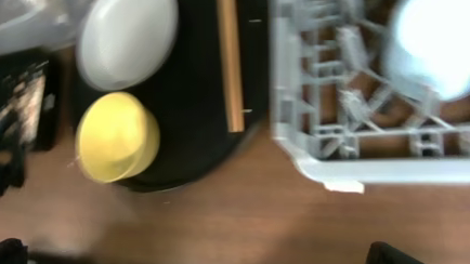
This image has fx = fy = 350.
Distance of the yellow bowl seen at (118, 127) from the gripper fingertips? Reply in plain English. My estimate: 434mm.
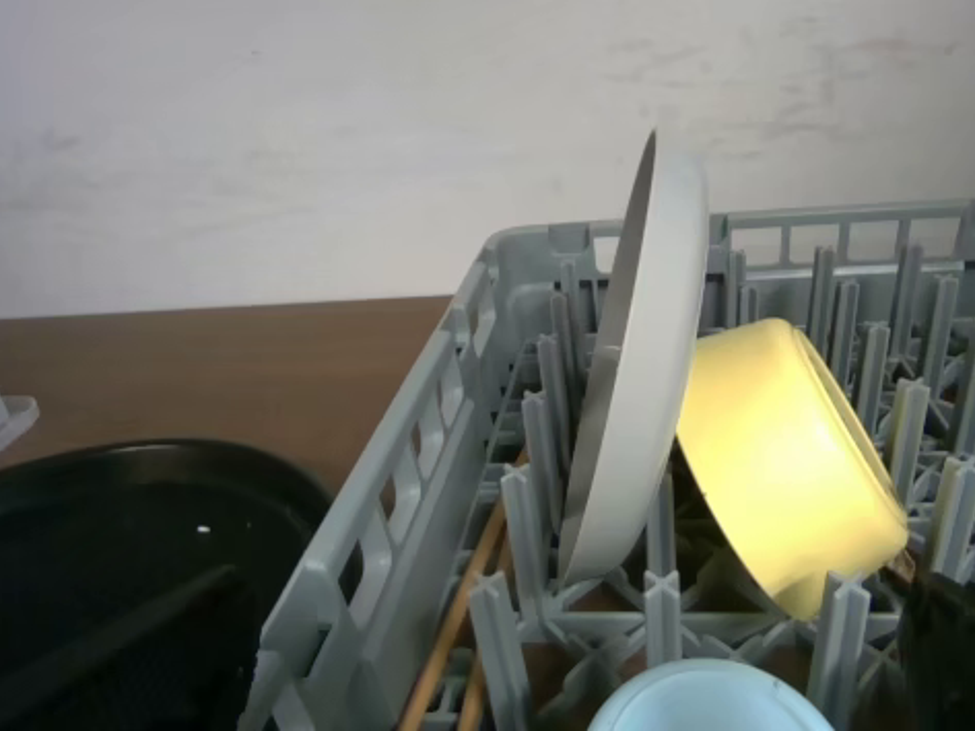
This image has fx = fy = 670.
Distance of the yellow bowl seen at (794, 482) from the gripper fingertips? Reply in plain English. My estimate: 147mm.
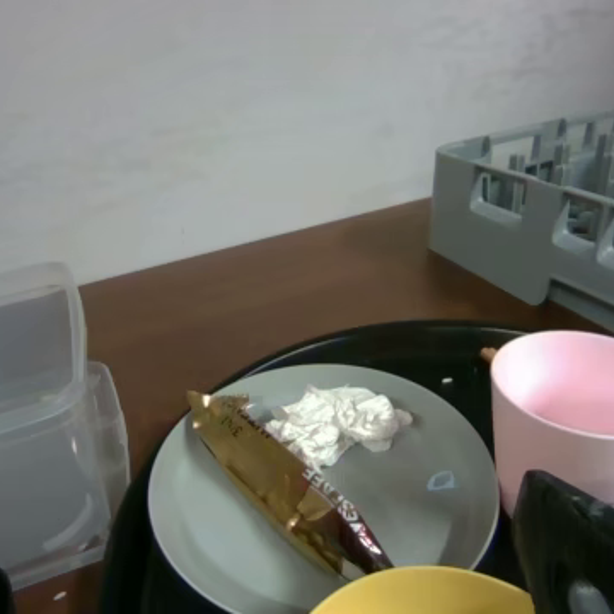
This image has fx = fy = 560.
Distance of the yellow bowl seen at (406, 589) from the gripper fingertips? Reply in plain English. My estimate: 158mm.
